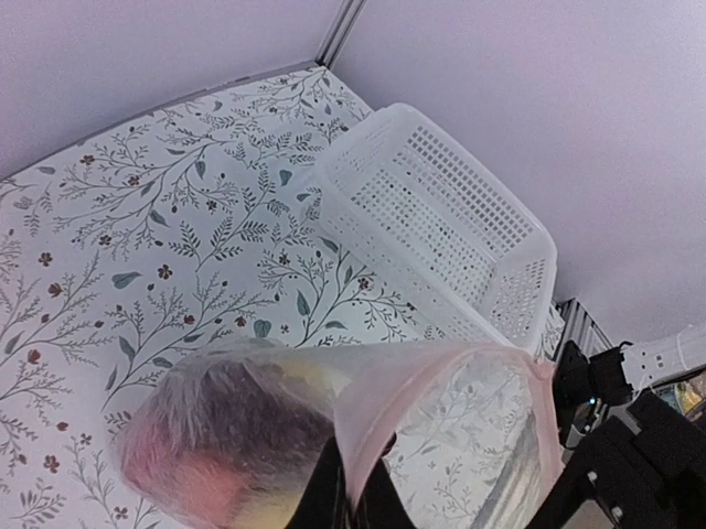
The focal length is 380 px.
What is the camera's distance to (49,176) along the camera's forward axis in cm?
35.5

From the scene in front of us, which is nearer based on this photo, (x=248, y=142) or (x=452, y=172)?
(x=248, y=142)

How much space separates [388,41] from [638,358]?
0.685m

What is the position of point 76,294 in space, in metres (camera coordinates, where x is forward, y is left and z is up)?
(0.319, 0.283, -0.036)

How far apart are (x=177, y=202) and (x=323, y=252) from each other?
0.642 feet

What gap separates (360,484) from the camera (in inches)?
2.77

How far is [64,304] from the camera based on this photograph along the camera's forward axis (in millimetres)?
309

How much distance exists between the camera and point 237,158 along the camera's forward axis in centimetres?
49.3

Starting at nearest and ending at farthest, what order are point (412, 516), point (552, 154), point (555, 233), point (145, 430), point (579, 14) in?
1. point (145, 430)
2. point (412, 516)
3. point (579, 14)
4. point (552, 154)
5. point (555, 233)

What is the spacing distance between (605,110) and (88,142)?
2.525 ft

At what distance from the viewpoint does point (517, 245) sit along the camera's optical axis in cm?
57.9

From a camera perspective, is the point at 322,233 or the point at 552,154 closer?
the point at 322,233

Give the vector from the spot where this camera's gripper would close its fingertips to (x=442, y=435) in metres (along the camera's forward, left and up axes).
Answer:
(0.328, -0.115, -0.166)

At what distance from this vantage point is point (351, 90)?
693 mm

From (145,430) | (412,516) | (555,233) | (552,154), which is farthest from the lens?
(555,233)

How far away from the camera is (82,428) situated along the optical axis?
266 millimetres

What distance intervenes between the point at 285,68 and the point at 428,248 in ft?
1.406

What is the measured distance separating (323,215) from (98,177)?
0.292 metres

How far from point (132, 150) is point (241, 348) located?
297 mm

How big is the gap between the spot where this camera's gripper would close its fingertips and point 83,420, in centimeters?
32.1

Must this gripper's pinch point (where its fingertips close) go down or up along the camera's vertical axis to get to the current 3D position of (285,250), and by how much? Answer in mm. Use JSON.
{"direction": "up", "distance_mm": 63}

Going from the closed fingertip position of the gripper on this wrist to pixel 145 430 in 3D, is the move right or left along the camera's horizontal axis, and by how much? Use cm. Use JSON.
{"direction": "left", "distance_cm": 18.5}

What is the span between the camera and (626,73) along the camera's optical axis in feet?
1.394

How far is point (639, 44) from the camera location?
0.385 metres

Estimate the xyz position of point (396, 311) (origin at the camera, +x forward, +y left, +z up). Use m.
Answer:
(0.483, -0.061, -0.067)

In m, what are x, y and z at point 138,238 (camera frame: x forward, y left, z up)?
(0.379, 0.237, 0.024)

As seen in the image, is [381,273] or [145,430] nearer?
[145,430]
